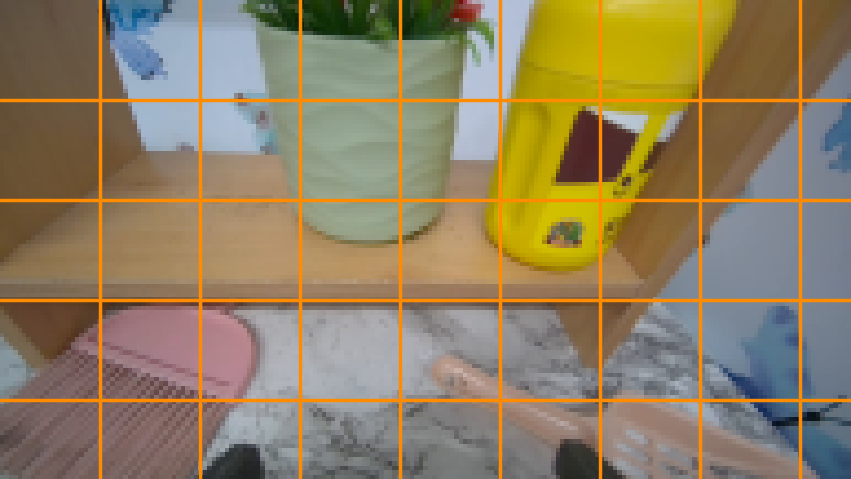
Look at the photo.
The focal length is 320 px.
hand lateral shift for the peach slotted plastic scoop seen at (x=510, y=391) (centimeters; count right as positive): +6
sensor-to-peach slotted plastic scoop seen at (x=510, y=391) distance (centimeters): 19
